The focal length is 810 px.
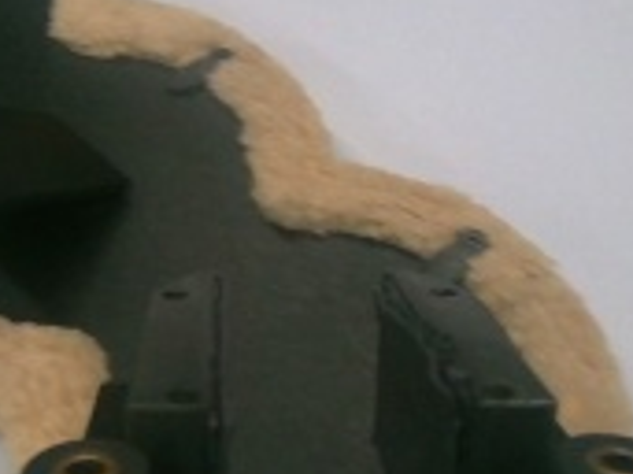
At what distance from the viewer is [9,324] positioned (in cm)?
17.3

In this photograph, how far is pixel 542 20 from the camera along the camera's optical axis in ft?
0.936

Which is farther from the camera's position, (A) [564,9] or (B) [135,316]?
(A) [564,9]

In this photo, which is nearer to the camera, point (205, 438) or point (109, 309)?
point (205, 438)

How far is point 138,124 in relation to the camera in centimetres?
21.1

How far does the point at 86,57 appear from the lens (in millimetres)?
225

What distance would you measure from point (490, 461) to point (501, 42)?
0.222 metres

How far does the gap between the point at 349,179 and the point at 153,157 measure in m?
0.051

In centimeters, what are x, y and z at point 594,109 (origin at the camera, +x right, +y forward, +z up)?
(8.5, 26.2, 3.9)

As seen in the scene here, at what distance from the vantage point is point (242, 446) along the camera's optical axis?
0.162 m

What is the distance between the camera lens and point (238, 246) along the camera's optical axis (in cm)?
19.0

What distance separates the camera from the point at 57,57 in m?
0.225

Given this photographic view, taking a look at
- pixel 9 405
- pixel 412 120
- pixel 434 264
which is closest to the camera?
pixel 9 405

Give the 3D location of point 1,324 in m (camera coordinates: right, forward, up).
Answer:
(-0.070, 0.173, -0.019)

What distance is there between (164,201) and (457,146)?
0.097 metres

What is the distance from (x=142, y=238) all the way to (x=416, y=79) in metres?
0.116

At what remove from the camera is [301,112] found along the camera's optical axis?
0.684 ft

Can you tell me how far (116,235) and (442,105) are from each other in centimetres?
11.8

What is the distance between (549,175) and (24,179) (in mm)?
150

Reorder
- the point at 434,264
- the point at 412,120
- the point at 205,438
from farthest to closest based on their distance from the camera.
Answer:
the point at 412,120, the point at 434,264, the point at 205,438

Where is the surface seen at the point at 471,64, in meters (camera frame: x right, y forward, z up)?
(0.049, 0.271, 0.055)

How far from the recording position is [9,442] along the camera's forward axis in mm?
159

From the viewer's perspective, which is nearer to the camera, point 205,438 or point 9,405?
point 205,438
